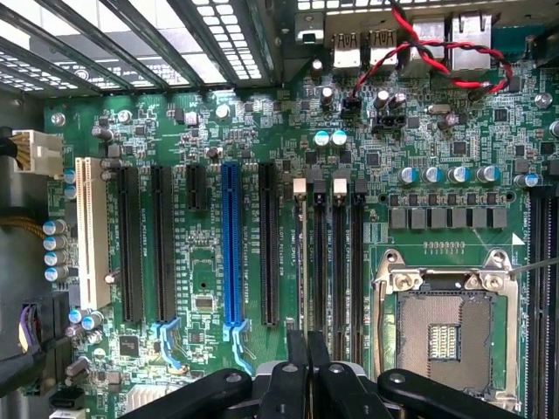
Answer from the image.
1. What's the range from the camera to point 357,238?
7.5 inches
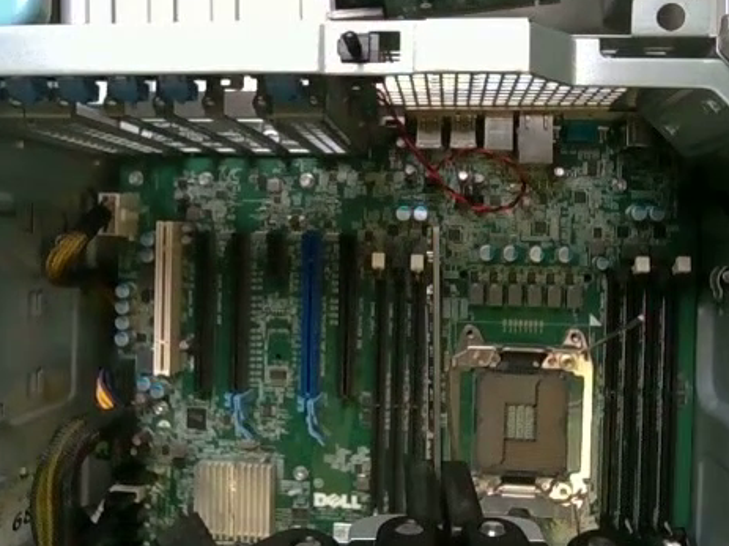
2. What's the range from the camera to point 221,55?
7.7 inches
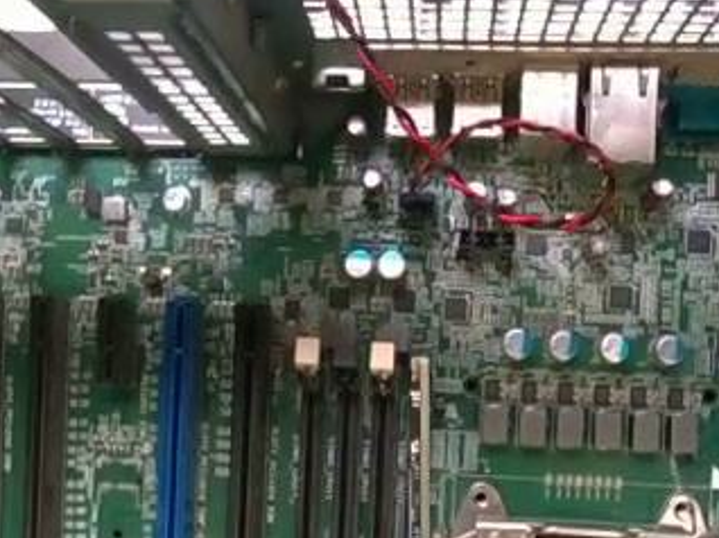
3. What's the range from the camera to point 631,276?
10.0 inches
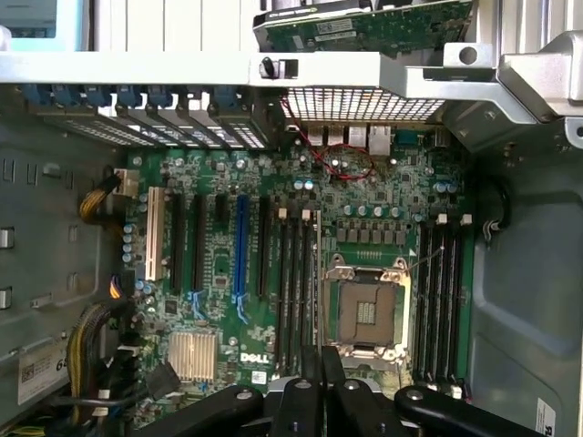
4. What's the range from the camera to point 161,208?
13.1 inches
